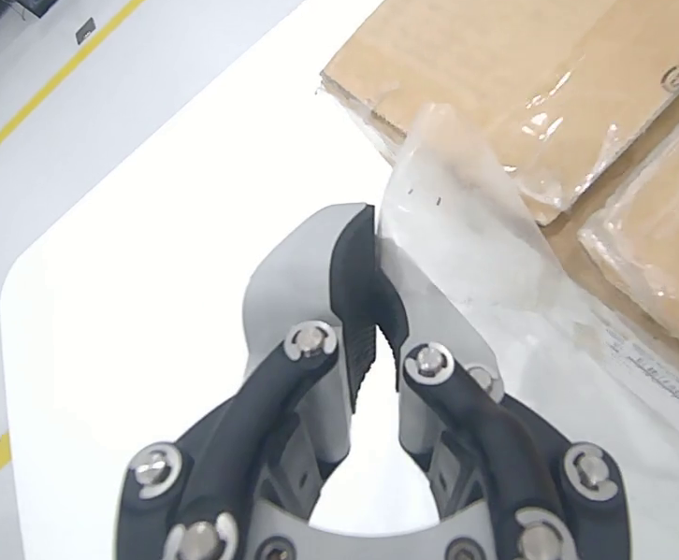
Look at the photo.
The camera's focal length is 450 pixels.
[INFO] the spot at 245,429 vs the spot at 131,410 nearer camera: spot at 245,429
[INFO] how much farther the spot at 209,269 is than the spot at 454,448 (centimetres): 32.3
[INFO] the spot at 593,385 depth value (centimetres): 24.6
[INFO] the spot at 549,21 depth estimate (centimetres): 13.2
